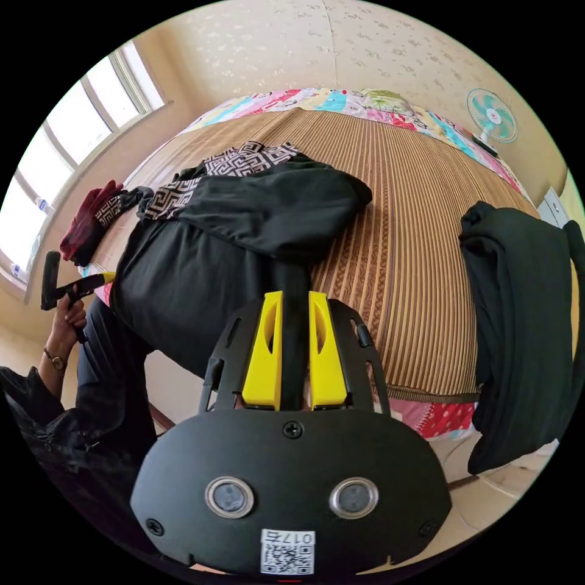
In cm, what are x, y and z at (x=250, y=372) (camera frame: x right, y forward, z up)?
(-1.8, 6.8, -3.1)

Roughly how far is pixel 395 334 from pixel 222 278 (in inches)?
8.60

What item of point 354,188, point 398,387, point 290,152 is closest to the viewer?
point 398,387

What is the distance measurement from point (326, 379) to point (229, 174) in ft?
1.225

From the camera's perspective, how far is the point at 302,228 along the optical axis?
203 millimetres

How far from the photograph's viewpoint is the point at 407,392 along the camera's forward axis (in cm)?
14.9

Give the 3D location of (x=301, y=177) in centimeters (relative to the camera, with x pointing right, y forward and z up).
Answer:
(1.2, 22.0, 18.4)

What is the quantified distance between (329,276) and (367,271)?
4.7cm

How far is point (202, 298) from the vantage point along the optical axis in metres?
0.202

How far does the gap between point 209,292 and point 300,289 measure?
0.114m

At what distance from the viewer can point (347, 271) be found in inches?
7.95

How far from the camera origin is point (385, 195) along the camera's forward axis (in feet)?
0.781

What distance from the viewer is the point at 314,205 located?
21.6cm

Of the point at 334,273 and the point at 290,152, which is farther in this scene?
the point at 290,152

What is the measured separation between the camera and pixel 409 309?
175 millimetres

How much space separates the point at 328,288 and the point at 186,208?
0.916ft

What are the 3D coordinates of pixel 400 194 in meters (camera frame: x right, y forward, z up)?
(0.191, 0.235, 0.187)

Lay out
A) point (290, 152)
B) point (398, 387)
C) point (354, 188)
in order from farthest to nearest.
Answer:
point (290, 152) > point (354, 188) > point (398, 387)

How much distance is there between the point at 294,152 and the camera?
28.5 centimetres

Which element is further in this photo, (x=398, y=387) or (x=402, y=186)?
(x=402, y=186)

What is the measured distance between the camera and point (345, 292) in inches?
7.64

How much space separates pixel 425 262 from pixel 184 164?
0.682 meters
